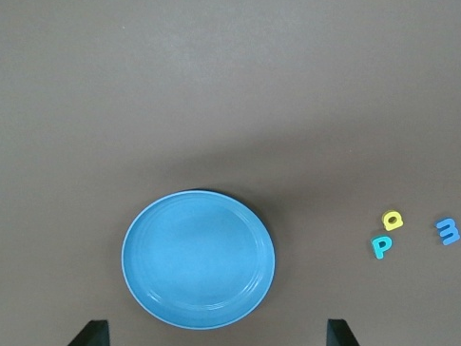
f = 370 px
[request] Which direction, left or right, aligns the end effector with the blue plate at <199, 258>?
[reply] Left
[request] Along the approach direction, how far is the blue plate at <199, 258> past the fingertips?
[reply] Approx. 32.6 cm
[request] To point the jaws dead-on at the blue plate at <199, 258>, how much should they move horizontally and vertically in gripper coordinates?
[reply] 4.8 cm to the left and 6.0 cm down
